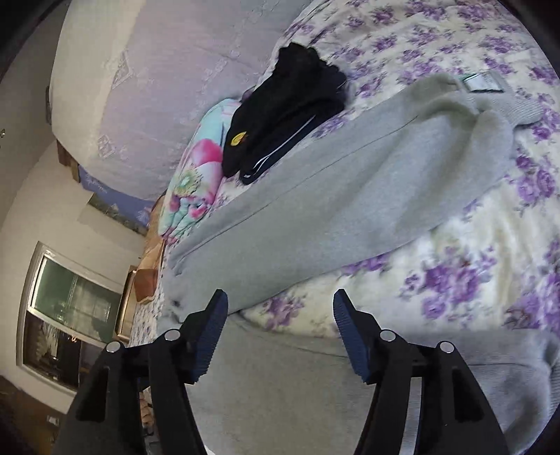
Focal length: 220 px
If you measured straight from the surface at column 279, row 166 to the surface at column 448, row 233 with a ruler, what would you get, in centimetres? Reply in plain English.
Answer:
A string stretched from the surface at column 279, row 166 to the surface at column 448, row 233 would measure 24 centimetres.
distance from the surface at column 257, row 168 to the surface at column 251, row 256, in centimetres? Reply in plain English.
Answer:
The surface at column 251, row 256 lies at a distance from the surface at column 257, row 168 of about 20 centimetres.
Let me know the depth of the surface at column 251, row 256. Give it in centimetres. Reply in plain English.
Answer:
In camera coordinates, the surface at column 251, row 256 has a depth of 27 centimetres.
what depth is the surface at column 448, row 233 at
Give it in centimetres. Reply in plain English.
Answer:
From where the picture was taken, the surface at column 448, row 233 is about 12 centimetres away.
